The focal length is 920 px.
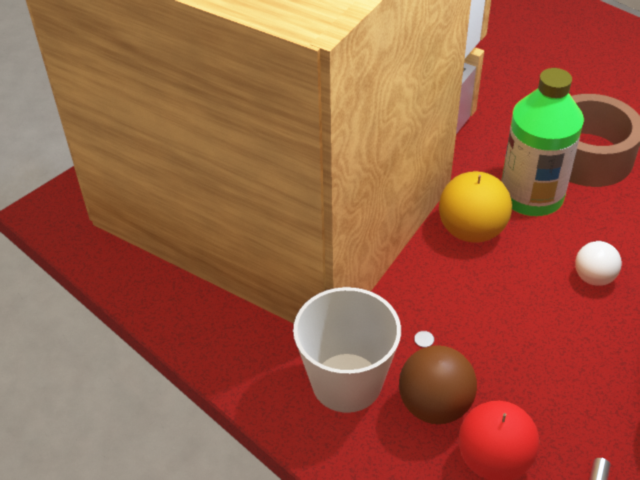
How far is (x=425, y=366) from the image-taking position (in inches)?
30.18

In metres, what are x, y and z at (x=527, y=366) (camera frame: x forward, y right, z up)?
(0.842, 0.189, -0.115)

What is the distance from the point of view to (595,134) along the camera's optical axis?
105.5 centimetres

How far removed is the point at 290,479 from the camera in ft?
2.566

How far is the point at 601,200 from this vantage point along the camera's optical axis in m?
0.984

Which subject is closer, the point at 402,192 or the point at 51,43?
the point at 51,43

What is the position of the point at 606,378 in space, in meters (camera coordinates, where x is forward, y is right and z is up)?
(0.831, 0.258, -0.125)

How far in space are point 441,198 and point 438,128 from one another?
0.249 ft

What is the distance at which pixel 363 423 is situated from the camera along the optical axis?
80.5cm

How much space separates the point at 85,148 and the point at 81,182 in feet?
0.192

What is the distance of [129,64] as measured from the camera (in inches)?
29.73

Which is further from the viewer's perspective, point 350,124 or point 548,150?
point 548,150

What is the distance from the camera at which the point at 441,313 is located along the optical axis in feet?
2.904

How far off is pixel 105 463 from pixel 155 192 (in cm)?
108.3

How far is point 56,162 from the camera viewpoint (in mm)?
2393

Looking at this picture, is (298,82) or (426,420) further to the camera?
(426,420)

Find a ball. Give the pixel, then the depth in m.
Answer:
(598, 263), 0.875 m

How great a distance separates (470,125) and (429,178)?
0.173 m
